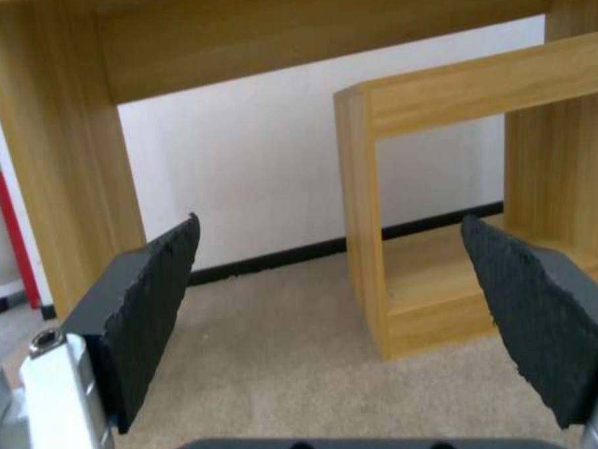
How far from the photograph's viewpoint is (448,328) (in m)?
0.672

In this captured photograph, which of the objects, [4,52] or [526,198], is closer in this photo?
[4,52]

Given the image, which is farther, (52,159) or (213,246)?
(213,246)

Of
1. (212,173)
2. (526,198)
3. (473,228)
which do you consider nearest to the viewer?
(473,228)

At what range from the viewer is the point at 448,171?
1228 millimetres

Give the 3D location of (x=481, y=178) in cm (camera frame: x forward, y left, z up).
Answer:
(123.5, -71.4, 13.5)

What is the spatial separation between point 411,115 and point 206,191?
2.731 ft

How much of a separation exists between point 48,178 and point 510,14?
1.167 metres

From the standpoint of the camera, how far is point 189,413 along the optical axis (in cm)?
63.8

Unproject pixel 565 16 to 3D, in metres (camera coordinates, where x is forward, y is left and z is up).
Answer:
(0.792, -0.676, 0.396)

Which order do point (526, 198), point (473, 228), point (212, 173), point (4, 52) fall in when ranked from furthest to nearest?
1. point (212, 173)
2. point (526, 198)
3. point (4, 52)
4. point (473, 228)

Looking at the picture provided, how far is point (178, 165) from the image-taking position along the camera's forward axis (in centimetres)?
119.8

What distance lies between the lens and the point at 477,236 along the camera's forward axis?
0.364ft

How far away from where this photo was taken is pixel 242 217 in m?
1.239

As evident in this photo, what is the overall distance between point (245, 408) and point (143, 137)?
0.882 meters

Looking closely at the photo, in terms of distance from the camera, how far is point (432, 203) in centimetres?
125.6

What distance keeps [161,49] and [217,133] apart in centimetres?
34.7

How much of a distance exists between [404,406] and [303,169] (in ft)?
2.543

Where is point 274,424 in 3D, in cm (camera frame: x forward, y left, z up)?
(58.0, 4.5, -27.2)

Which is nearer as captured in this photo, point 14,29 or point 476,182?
point 14,29

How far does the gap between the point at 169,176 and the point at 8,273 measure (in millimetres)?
849

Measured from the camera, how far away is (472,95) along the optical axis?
604 mm

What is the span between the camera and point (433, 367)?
0.627 m
